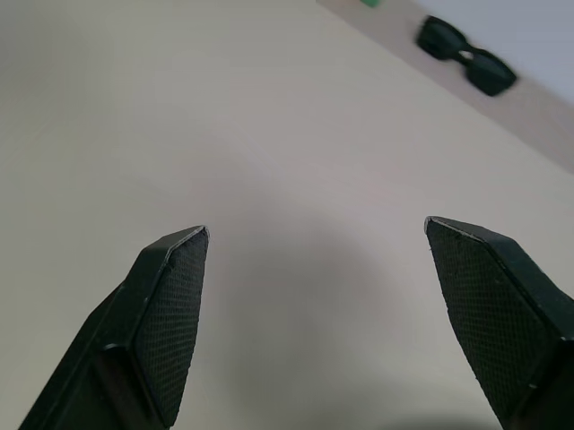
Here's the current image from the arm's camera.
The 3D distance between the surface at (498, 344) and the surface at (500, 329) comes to 0.3 cm.
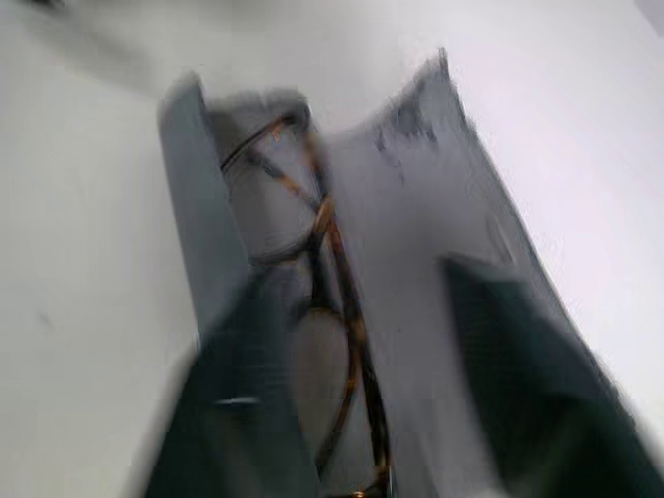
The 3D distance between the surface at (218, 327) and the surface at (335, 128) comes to 14.1 cm.
